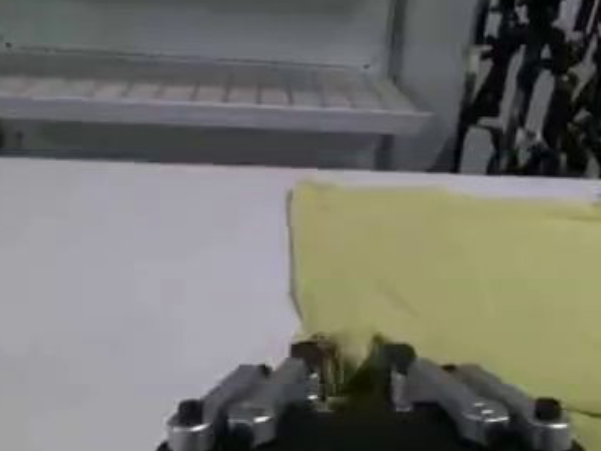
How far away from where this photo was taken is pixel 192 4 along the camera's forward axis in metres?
1.174

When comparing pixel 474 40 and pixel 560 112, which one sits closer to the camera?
pixel 474 40

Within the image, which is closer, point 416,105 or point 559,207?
point 559,207

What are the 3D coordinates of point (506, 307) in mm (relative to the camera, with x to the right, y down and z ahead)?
(121, 48, 311)

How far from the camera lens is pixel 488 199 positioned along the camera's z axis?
1.497 ft

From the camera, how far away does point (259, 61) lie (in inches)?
48.56

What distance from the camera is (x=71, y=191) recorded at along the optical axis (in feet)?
1.393

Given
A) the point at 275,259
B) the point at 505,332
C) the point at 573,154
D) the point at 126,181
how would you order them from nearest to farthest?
the point at 505,332 < the point at 275,259 < the point at 126,181 < the point at 573,154

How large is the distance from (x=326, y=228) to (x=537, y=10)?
89.7cm

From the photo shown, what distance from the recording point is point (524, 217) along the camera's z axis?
42.5 centimetres

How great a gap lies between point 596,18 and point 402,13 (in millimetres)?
409

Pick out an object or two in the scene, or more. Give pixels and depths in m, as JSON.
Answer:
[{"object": "shirt", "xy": [562, 305], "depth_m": 0.317}]

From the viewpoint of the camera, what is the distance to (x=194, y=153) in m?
1.282

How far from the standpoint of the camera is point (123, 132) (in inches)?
49.23

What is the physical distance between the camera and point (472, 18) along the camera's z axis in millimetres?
796

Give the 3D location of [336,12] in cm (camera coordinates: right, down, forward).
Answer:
(8.2, -47.6, 120.1)

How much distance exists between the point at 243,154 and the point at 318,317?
1.035 metres

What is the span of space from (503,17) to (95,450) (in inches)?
45.86
